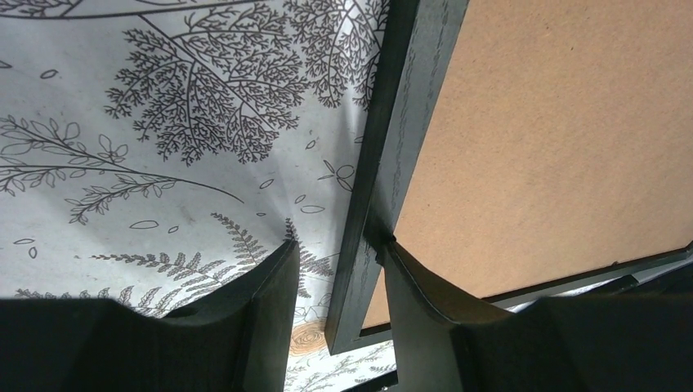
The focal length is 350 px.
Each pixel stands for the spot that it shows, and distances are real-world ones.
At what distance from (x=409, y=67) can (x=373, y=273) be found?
0.330ft

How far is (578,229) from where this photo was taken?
21.8 centimetres

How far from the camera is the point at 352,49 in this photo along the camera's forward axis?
0.103 m

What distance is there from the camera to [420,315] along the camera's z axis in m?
0.075

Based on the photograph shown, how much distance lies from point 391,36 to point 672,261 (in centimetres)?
37.5

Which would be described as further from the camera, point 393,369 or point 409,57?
point 393,369

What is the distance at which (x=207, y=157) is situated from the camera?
0.111m

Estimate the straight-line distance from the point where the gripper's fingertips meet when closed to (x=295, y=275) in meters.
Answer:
0.028

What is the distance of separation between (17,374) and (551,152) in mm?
175

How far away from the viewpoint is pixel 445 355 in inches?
2.21

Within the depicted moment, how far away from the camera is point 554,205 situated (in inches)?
7.38

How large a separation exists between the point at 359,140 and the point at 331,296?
9.8 centimetres

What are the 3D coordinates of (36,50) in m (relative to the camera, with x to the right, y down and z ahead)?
(-0.071, -0.034, 0.079)

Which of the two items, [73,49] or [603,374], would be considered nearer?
[603,374]

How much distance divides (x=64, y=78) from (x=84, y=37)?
1.2 cm

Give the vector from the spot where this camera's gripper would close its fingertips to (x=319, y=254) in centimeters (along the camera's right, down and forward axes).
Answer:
(-1.1, 0.6, 1.3)

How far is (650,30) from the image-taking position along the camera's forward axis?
0.408 ft

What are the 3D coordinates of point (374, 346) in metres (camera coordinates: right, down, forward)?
(0.019, 0.107, 0.255)

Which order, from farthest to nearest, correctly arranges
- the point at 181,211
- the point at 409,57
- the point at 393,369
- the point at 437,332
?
the point at 393,369 → the point at 181,211 → the point at 409,57 → the point at 437,332

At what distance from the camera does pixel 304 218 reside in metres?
0.143

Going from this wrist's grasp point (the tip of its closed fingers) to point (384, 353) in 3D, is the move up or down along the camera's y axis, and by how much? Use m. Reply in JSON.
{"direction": "down", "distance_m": 0.099}

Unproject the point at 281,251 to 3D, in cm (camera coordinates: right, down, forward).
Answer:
(-2.4, 1.9, 12.6)

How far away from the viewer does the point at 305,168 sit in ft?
0.415

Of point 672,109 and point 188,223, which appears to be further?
point 672,109

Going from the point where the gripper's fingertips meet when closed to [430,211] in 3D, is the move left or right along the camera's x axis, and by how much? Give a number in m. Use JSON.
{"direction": "right", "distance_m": 0.038}

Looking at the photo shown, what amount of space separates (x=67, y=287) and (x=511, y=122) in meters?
0.176

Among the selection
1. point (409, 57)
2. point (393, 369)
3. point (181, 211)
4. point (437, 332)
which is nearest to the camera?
point (437, 332)
